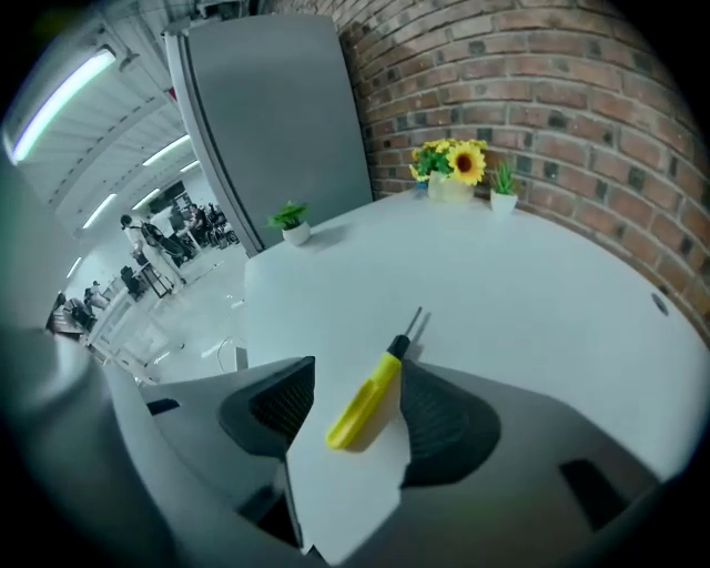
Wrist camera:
A straight line from the spot at pixel [277, 155] to the screwdriver at [367, 398] would be 24 inches long.
A straight line from the spot at pixel [213, 301] to the spot at pixel [398, 429] would be 90 inches long.
A straight line from the spot at pixel [417, 131] to the spot at pixel [222, 304] would be 84 inches long.
A straight line from the spot at pixel [394, 145] to the spot at pixel [351, 346] would be 26 inches long.
